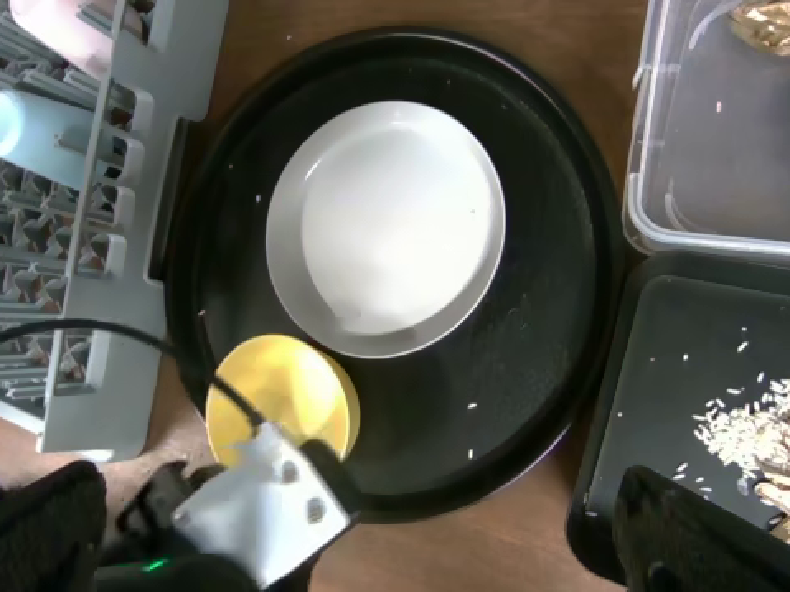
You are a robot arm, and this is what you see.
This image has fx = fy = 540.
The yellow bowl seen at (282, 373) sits 33 cm from the gripper's fingertips.
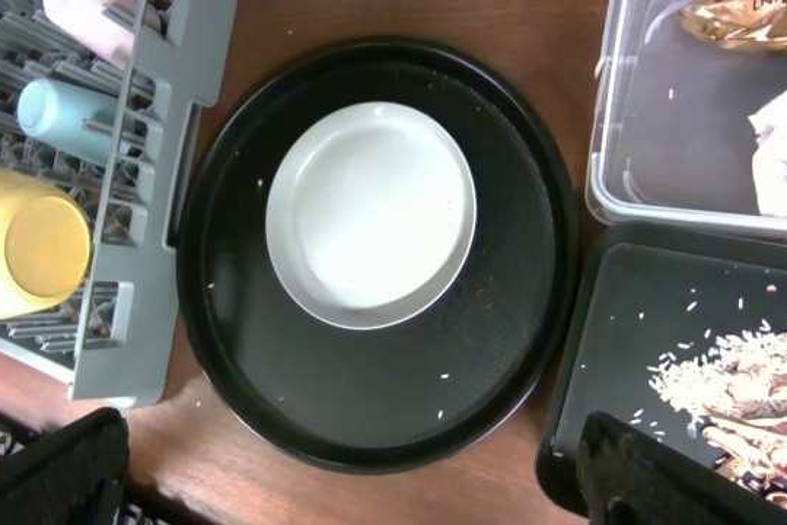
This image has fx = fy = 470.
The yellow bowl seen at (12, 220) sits 36 cm from the gripper's fingertips.
